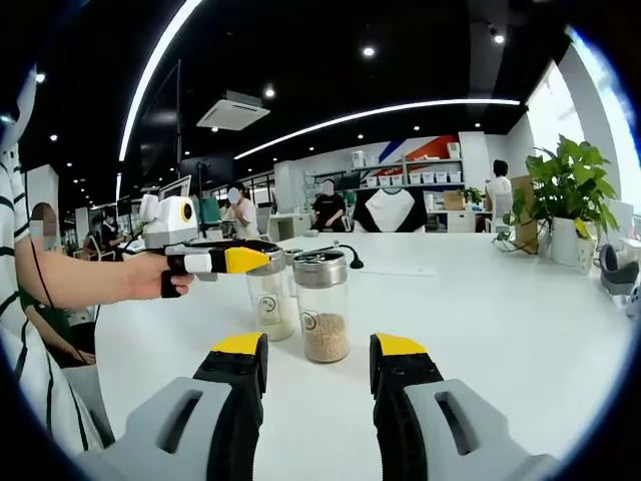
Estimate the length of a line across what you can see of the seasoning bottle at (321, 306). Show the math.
Physical size ≈ 4.8 cm
Edge pixels: (299, 307), (346, 306)
Size in the image = √((346 - 299)² + (307 - 306)²) = 47 px
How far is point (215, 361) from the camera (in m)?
0.071
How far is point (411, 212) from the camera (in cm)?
118.4
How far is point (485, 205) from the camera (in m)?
2.227
